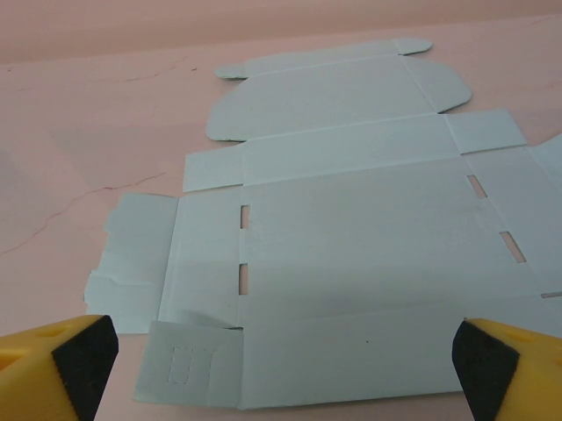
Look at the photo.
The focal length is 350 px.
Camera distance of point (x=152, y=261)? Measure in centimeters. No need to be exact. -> Approximately 21 centimeters.
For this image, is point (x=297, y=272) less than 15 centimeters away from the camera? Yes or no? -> no
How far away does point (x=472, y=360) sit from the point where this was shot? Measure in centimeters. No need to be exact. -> 9 centimeters from the camera.
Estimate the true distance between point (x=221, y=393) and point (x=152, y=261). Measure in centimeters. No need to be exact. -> Somewhere around 9 centimeters.
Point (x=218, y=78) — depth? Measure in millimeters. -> Approximately 346 millimeters.
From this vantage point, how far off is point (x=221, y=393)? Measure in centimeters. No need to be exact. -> Point (x=221, y=393) sits about 16 centimeters away.
